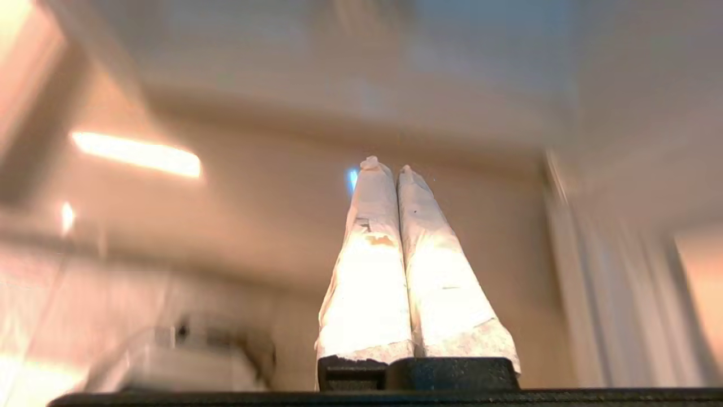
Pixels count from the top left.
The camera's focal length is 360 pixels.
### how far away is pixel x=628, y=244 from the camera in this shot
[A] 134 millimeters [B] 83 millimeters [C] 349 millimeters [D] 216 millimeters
D

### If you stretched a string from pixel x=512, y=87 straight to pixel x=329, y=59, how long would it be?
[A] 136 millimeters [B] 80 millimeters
A

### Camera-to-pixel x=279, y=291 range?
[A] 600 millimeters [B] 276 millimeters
B

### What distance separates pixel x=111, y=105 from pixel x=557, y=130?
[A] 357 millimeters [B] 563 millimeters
A

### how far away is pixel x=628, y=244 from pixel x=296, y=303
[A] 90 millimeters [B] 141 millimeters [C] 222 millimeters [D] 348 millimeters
C

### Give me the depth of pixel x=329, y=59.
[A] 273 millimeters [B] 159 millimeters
A

